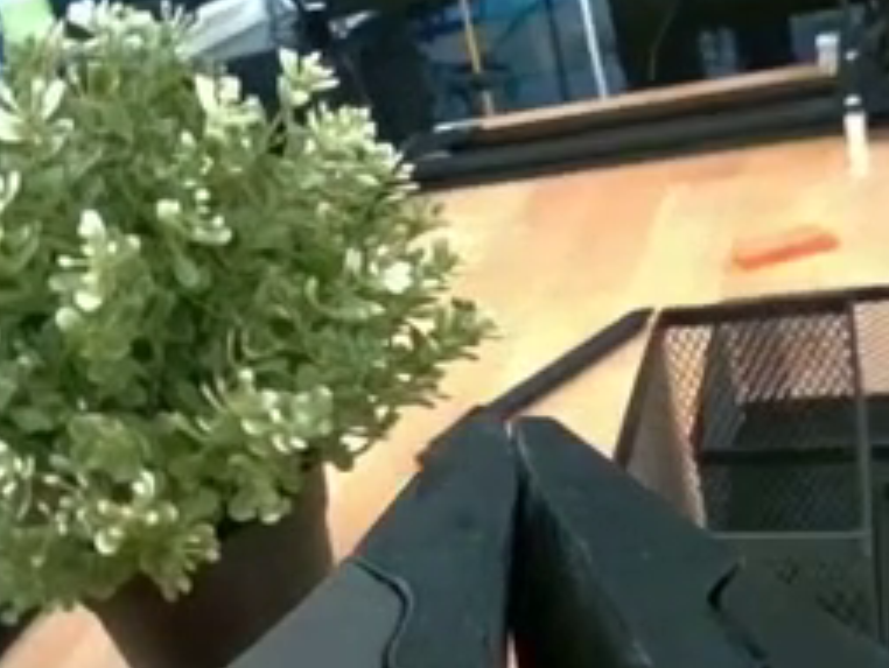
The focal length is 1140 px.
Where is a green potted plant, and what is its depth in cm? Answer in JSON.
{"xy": [134, 316], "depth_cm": 26.0}
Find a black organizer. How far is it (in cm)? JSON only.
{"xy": [810, 400], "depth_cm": 31.3}
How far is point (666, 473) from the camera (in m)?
0.30
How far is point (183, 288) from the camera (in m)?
0.29
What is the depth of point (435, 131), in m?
0.94
